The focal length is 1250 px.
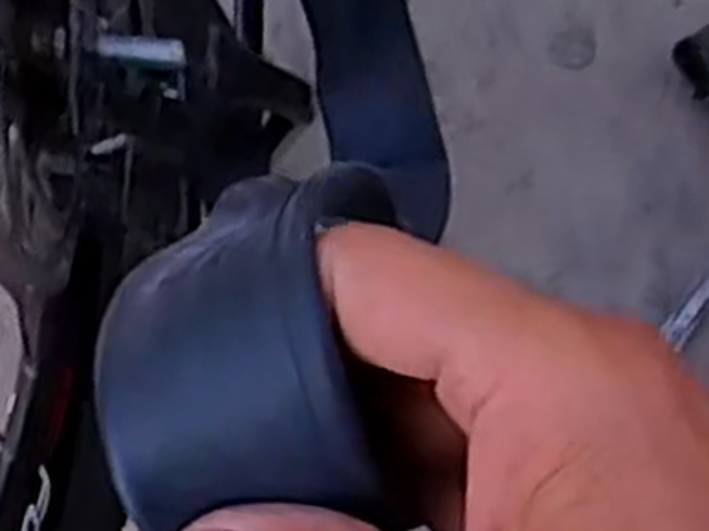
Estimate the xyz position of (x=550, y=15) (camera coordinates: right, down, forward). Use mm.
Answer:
(118, -149, 751)

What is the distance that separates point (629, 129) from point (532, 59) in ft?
0.239

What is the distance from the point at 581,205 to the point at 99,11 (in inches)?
15.51

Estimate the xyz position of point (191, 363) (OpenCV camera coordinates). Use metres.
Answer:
(-0.027, 0.016, 0.213)

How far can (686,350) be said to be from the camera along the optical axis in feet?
2.265

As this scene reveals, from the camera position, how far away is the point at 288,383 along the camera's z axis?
0.685ft

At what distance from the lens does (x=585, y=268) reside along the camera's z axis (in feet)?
2.356

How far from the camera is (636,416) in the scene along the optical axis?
0.577 ft

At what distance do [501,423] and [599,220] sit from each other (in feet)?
1.801

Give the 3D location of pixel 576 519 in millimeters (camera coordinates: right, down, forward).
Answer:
(31, 36, 173)

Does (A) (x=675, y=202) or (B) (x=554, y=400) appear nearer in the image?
(B) (x=554, y=400)

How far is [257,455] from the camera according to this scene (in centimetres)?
21.2

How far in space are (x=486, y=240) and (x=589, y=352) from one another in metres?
0.553

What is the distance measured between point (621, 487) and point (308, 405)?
5.8 cm

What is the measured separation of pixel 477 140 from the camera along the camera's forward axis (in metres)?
0.748

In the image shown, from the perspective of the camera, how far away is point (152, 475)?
215mm

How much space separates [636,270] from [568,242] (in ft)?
0.142

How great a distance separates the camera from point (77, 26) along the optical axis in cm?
37.5

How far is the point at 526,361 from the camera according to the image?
7.19 inches
